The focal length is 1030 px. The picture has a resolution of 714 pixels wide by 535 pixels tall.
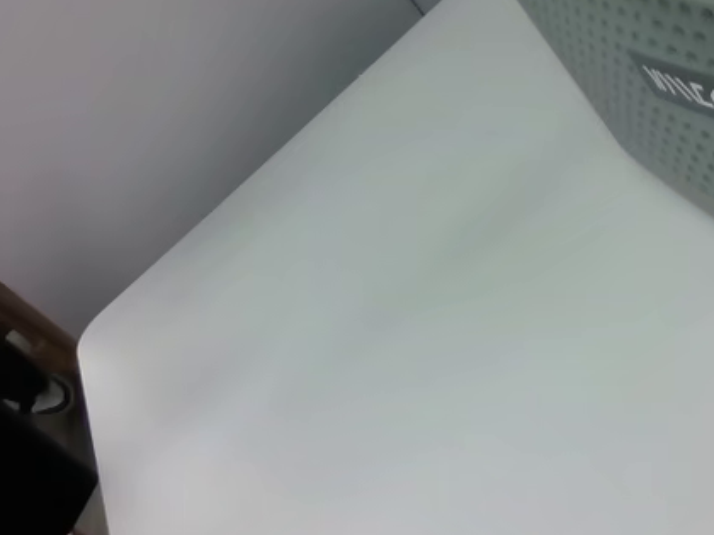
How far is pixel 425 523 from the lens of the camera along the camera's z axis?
413 millimetres

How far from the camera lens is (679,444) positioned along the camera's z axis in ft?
1.17

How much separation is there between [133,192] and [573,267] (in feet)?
1.47

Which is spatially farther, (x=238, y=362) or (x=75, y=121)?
(x=75, y=121)

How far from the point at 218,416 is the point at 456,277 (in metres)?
0.16

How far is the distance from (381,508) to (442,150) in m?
0.24

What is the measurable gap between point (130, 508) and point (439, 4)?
40.8 cm

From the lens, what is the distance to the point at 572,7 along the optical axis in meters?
0.36

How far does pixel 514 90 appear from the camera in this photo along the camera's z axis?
593 millimetres

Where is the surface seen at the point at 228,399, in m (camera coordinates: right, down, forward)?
(-0.070, 0.073, 0.571)

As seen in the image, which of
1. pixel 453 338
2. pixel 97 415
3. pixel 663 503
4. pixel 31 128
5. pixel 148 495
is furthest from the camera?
pixel 31 128

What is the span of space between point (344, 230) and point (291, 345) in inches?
3.37

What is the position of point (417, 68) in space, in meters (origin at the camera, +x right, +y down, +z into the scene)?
(0.041, -0.134, 0.693)

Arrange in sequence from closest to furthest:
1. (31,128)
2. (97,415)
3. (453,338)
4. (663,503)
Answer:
(663,503), (453,338), (97,415), (31,128)

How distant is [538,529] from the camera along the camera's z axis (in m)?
0.37

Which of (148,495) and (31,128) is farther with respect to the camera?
(31,128)

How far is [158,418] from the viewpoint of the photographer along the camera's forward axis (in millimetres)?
606

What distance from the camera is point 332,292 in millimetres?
576

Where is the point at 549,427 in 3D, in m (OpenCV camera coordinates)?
(0.076, 0.063, 0.403)

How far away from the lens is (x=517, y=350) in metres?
0.45

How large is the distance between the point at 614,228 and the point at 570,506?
0.462 ft

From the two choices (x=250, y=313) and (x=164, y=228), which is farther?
(x=164, y=228)

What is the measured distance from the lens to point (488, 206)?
1.746ft
